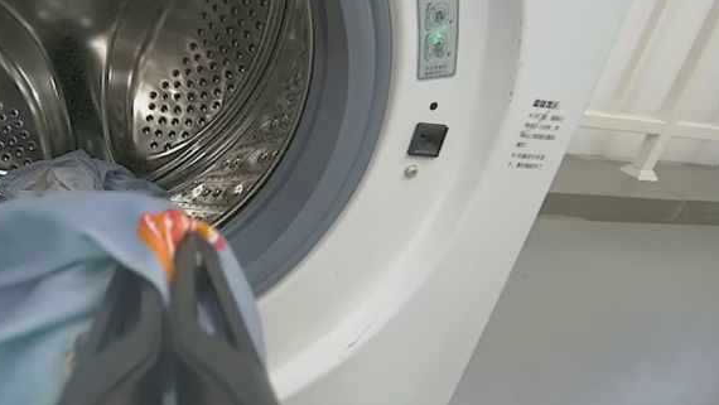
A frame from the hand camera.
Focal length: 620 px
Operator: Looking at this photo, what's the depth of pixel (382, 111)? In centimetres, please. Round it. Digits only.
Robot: 36
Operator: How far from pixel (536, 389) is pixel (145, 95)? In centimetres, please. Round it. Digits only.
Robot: 66
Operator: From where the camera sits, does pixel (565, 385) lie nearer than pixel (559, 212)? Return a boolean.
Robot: true
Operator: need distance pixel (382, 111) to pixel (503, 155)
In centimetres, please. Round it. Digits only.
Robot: 8
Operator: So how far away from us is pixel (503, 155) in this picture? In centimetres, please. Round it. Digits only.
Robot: 40
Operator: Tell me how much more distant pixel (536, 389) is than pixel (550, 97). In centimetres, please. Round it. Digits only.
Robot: 55
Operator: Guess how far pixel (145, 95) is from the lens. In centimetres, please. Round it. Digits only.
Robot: 60
